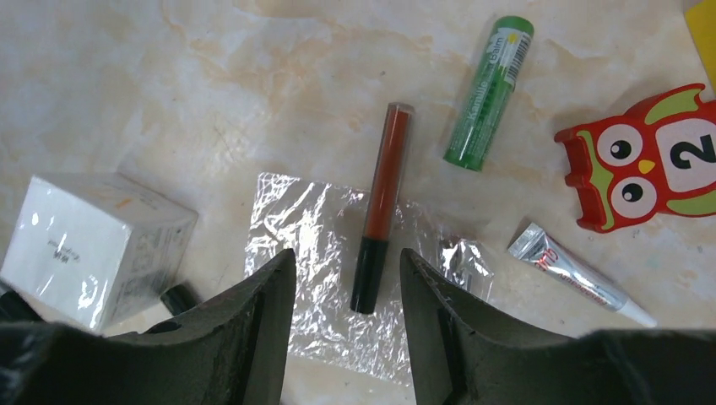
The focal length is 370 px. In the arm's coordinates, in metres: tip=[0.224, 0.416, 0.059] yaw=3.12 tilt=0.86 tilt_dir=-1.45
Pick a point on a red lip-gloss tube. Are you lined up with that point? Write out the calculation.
Red lip-gloss tube: pixel (396, 130)
Going straight down, the gripper lands at: (359, 245)
Offset right in the image ≈ 0.018 m
Offset up in the image ≈ 0.055 m
Image right, in the arm's axes = (cos(yaw), sin(yaw)) = (cos(3.12), sin(3.12)) = (-1.000, 0.022)
Image up, in the arm's axes = (-sin(yaw), cos(yaw)) = (-0.022, -1.000)
Move = offset right × image right + offset up × image up = 0.018 × (-1.000, 0.022) + 0.055 × (-0.022, -1.000) = (-0.019, -0.055) m
Goal = tip + move = (0.224, 0.416) + (-0.019, -0.055) = (0.205, 0.361) m
Distance to move = √((-0.019)² + (-0.055)²) = 0.058 m
Lined up (within 0.02 m)? 0.058 ≥ 0.02, so no
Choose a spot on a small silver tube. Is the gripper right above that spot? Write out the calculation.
Small silver tube: pixel (535, 248)
Going straight down, the gripper lands at: (359, 245)
Offset right in the image ≈ 0.084 m
Offset up in the image ≈ 0.000 m
Image right, in the arm's axes = (cos(yaw), sin(yaw)) = (cos(3.12), sin(3.12)) = (-1.000, 0.022)
Image up, in the arm's axes = (-sin(yaw), cos(yaw)) = (-0.022, -1.000)
Move = offset right × image right + offset up × image up = 0.084 × (-1.000, 0.022) + 0.000 × (-0.022, -1.000) = (-0.084, 0.002) m
Goal = tip + move = (0.224, 0.416) + (-0.084, 0.002) = (0.140, 0.418) m
Distance to move = √((-0.084)² + 0.002²) = 0.084 m
Lined up (within 0.02 m)? 0.084 ≥ 0.02, so no
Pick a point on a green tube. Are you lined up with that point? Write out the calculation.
Green tube: pixel (513, 29)
Going straight down, the gripper lands at: (359, 245)
Offset right in the image ≈ 0.068 m
Offset up in the image ≈ 0.096 m
Image right, in the arm's axes = (cos(yaw), sin(yaw)) = (cos(3.12), sin(3.12)) = (-1.000, 0.022)
Image up, in the arm's axes = (-sin(yaw), cos(yaw)) = (-0.022, -1.000)
Move = offset right × image right + offset up × image up = 0.068 × (-1.000, 0.022) + 0.096 × (-0.022, -1.000) = (-0.070, -0.095) m
Goal = tip + move = (0.224, 0.416) + (-0.070, -0.095) = (0.154, 0.321) m
Distance to move = √((-0.070)² + (-0.095)²) = 0.118 m
Lined up (within 0.02 m)? 0.118 ≥ 0.02, so no
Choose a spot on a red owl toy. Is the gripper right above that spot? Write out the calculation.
Red owl toy: pixel (642, 152)
Going straight down, the gripper lands at: (359, 245)
Offset right in the image ≈ 0.121 m
Offset up in the image ≈ 0.044 m
Image right, in the arm's axes = (cos(yaw), sin(yaw)) = (cos(3.12), sin(3.12)) = (-1.000, 0.022)
Image up, in the arm's axes = (-sin(yaw), cos(yaw)) = (-0.022, -1.000)
Move = offset right × image right + offset up × image up = 0.121 × (-1.000, 0.022) + 0.044 × (-0.022, -1.000) = (-0.122, -0.041) m
Goal = tip + move = (0.224, 0.416) + (-0.122, -0.041) = (0.102, 0.375) m
Distance to move = √((-0.122)² + (-0.041)²) = 0.129 m
Lined up (within 0.02 m)? 0.129 ≥ 0.02, so no
